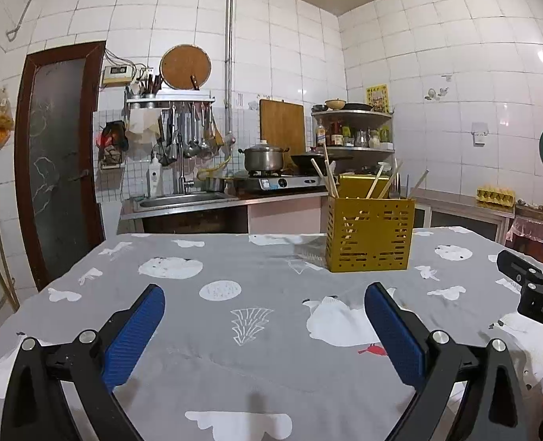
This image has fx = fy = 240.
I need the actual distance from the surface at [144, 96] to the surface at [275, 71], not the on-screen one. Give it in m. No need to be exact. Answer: 1.1 meters.
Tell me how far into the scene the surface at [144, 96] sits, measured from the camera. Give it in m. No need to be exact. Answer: 1.2 meters.
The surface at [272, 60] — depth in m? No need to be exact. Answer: 1.8 meters.
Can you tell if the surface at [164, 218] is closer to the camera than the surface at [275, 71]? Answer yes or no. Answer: Yes.
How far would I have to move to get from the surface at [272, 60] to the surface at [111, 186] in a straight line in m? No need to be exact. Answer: 1.6 meters.
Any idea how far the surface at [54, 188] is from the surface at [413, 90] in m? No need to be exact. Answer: 2.9 meters.
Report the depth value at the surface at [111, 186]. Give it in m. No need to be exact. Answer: 1.3 meters.
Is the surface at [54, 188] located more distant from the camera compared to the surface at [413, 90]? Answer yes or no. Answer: No.
